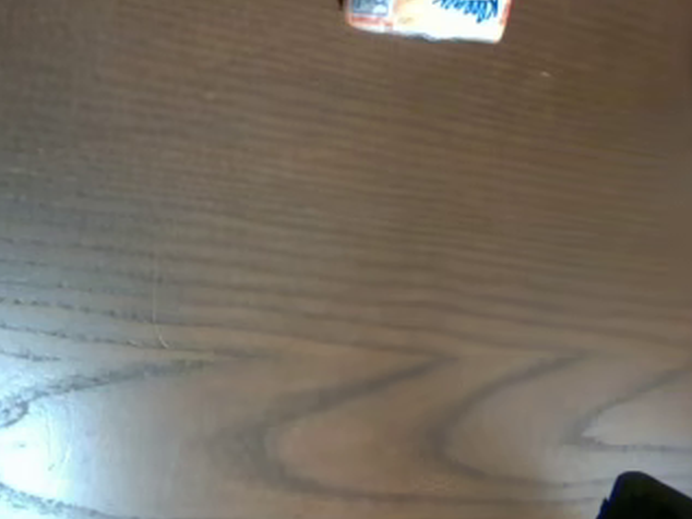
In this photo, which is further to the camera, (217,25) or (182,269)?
(182,269)

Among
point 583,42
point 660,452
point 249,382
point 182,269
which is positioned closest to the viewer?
point 182,269

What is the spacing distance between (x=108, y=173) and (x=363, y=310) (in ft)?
0.409

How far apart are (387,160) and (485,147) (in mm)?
49

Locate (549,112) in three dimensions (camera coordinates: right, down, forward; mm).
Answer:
(87, -64, 322)

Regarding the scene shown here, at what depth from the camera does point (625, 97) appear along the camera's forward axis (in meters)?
0.343

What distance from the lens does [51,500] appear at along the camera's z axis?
0.255 m

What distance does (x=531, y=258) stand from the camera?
34.5 cm

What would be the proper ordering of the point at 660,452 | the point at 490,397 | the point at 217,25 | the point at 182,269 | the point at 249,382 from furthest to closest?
the point at 660,452, the point at 490,397, the point at 249,382, the point at 182,269, the point at 217,25

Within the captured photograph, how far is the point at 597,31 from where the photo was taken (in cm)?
32.1

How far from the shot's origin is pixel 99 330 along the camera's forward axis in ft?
0.803

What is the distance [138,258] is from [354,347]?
0.107 metres

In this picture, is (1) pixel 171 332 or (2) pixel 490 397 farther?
(2) pixel 490 397

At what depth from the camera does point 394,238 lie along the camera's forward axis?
30.0 cm

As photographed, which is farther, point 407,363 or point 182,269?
point 407,363

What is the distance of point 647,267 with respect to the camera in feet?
1.284

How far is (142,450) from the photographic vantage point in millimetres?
269

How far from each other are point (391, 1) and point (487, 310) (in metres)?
0.162

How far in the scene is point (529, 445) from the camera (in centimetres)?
39.0

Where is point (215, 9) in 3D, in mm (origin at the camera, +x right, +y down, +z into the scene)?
(-44, -83, 231)

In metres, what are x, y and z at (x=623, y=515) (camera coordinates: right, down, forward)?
(0.035, 0.033, 0.095)

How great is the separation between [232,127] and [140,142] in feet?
0.110

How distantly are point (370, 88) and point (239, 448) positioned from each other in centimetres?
15.5
